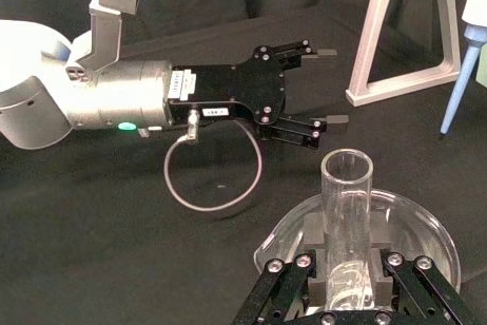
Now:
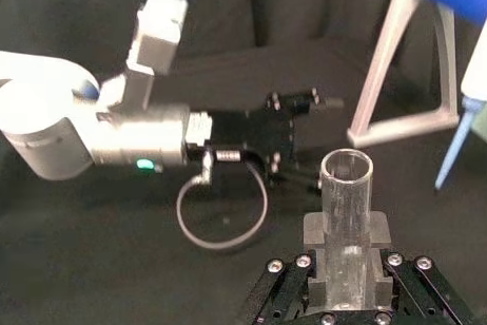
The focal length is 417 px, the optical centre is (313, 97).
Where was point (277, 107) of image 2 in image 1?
[266, 58]
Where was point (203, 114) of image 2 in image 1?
[187, 71]
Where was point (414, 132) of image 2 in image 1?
[416, 87]
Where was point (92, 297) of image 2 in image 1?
[81, 269]
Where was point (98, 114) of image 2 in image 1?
[69, 71]
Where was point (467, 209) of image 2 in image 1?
[476, 160]
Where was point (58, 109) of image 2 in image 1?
[26, 69]
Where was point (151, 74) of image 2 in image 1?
[117, 14]
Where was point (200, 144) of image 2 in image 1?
[184, 99]
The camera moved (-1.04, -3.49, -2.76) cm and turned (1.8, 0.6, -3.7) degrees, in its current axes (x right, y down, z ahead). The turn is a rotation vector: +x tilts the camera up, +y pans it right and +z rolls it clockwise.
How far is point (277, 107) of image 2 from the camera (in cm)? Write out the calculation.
Same point in image 1: (266, 58)
Lens distortion: small
Without the rotation = (266, 58) rotated by (-1.8, -0.6, 3.7) degrees = (264, 68)
Shift in y = 68 - 107 = -39 px
Pixels from centre = 68 - 97 = -29 px
Depth = (focal length · move down - pixels from centre · move ahead) / shift = (417 · (-3.49) - (-29) · (-2.76)) / (-39) = (-1455.33 - 80.04) / (-39) = -1535.37 / (-39) = 39.4 cm
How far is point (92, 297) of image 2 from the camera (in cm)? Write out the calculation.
Same point in image 1: (81, 269)
Lens distortion: small
Without the rotation = (81, 269) rotated by (-1.8, -0.6, 3.7) degrees = (61, 270)
Shift in x = 61 - 92 = -31 px
Pixels from centre = 61 - 313 = -252 px
Depth = (focal length · move right - pixels from centre · move ahead) / shift = (417 · (-1.04) - (-252) · (-2.76)) / (-31) = (-433.68 - 695.52) / (-31) = -1129.2 / (-31) = 36.4 cm
